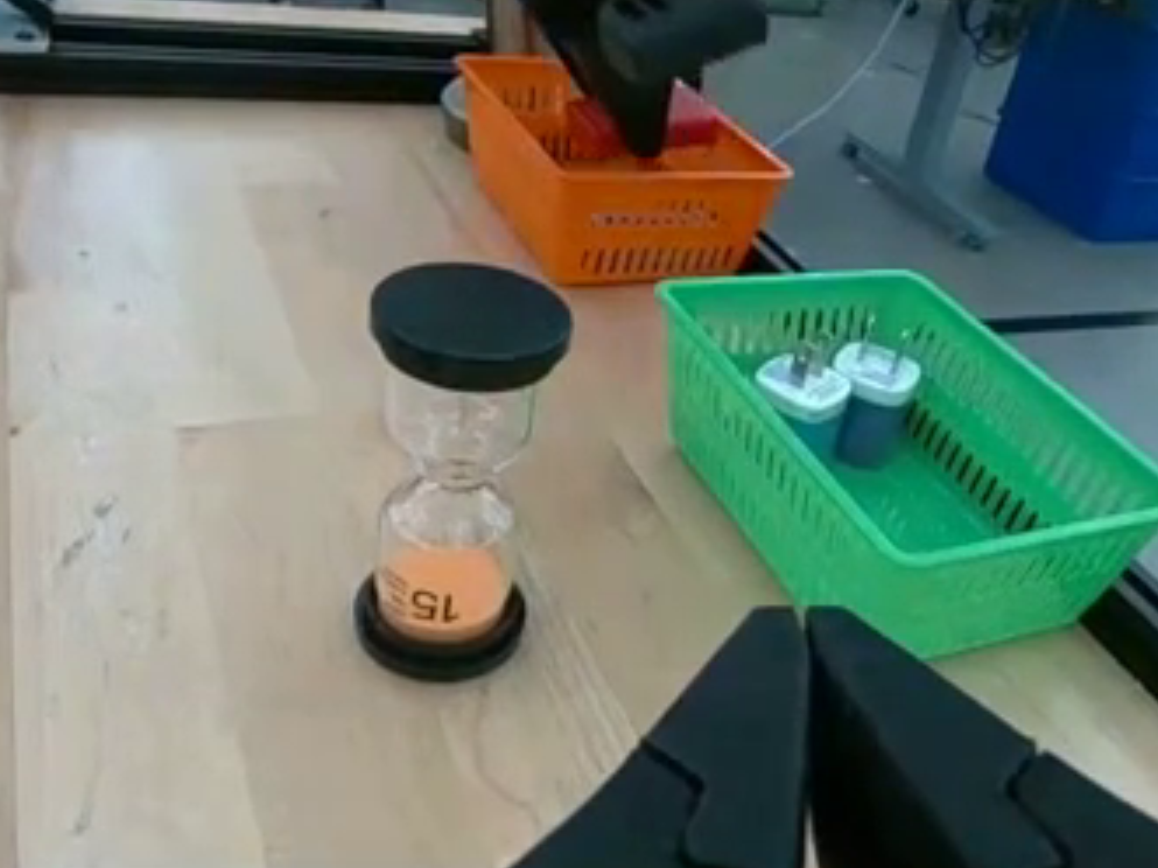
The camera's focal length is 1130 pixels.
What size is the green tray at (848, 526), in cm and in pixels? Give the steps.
Actual span ~ 17.5 cm
Edge pixels: (666, 284), (1079, 615)
Span in pixels = sqrt((1079 - 666)**2 + (615 - 284)**2) = 529 px
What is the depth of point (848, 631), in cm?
9.8
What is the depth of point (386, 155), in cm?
61.0
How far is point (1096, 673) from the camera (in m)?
0.35
